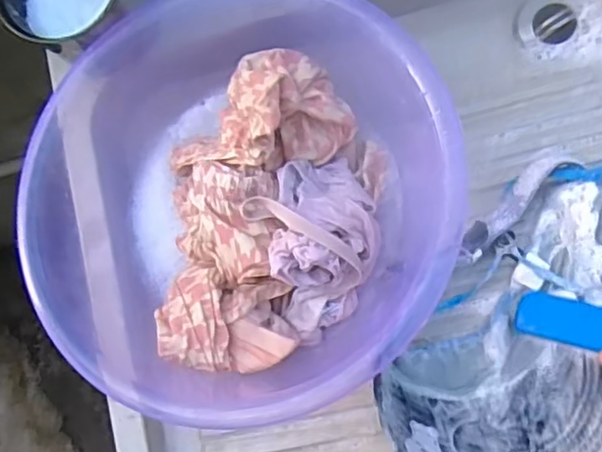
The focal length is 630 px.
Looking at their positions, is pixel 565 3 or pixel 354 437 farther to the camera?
pixel 565 3

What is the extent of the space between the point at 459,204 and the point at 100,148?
31.4cm

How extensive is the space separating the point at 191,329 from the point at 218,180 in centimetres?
11.3

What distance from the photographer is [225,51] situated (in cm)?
55.7

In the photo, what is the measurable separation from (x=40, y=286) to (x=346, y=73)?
0.283 metres

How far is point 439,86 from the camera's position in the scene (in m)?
0.422

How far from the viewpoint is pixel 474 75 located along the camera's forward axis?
21.34 inches

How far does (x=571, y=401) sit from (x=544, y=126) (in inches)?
8.77

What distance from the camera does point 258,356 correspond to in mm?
475

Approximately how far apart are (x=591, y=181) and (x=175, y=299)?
1.080 feet

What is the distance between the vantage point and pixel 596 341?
431 millimetres

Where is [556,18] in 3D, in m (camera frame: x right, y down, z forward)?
(0.214, -0.173, 0.538)

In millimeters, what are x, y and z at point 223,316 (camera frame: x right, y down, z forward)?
(-59, 70, 479)

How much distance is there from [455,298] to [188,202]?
0.224m

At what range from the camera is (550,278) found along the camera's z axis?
1.543 feet

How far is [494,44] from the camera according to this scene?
0.546 m

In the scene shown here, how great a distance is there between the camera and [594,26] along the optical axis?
52.7 centimetres

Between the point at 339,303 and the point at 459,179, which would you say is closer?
the point at 459,179

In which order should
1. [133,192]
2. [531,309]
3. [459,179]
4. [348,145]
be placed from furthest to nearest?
[133,192] → [348,145] → [531,309] → [459,179]

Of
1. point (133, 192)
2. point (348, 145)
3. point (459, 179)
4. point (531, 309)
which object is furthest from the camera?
point (133, 192)

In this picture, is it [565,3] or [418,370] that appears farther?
[565,3]

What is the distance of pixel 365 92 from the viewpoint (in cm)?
50.5

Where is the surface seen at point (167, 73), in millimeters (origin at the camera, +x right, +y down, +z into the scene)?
(-114, -129, 557)
